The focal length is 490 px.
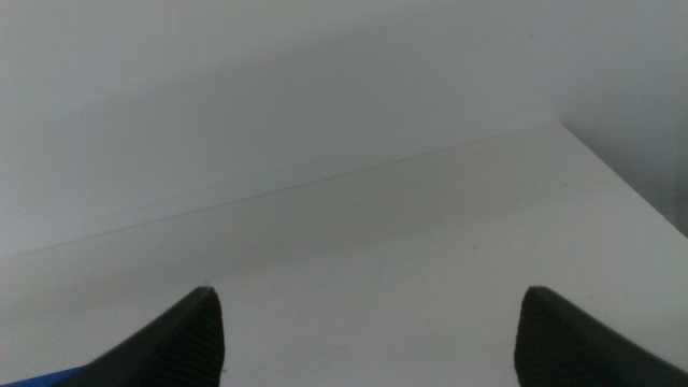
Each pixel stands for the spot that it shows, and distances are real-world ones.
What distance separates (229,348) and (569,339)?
36.3 cm

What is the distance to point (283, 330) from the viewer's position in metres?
0.415

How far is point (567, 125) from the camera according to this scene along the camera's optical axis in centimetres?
62.4

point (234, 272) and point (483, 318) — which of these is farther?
point (234, 272)

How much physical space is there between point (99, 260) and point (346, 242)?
0.336m

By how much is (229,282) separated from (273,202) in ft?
0.525

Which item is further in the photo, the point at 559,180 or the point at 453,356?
the point at 559,180

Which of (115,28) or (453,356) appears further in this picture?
(115,28)

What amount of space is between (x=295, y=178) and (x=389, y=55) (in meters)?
0.208

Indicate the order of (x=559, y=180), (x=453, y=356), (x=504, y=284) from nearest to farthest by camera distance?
(x=453, y=356) → (x=504, y=284) → (x=559, y=180)

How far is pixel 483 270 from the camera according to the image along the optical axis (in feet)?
1.358

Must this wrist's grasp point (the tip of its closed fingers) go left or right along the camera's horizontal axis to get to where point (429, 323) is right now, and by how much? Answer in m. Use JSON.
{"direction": "right", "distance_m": 0.059}

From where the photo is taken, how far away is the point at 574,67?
58.6cm

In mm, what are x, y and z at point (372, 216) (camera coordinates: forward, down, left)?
(541, 27, -31)

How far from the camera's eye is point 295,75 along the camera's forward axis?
1.954ft

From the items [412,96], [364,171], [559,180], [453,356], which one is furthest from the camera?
[364,171]

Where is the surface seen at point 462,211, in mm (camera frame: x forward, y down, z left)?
(501, 19, -122)

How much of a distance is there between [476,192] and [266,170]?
0.287m

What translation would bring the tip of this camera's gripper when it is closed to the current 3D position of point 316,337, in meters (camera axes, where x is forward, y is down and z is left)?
(0.280, 0.087, 0.029)

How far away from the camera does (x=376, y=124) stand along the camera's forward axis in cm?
62.6

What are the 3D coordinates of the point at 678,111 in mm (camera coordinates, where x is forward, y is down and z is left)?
(614, -102, -422)

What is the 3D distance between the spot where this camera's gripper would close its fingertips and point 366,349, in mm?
268

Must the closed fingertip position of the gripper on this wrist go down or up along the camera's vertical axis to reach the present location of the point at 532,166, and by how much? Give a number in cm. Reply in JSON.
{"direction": "up", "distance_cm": 6.1}

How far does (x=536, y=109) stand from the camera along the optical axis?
0.613 metres

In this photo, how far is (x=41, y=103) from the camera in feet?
2.022

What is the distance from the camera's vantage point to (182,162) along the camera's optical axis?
66.0cm

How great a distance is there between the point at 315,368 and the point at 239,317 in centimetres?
11.0
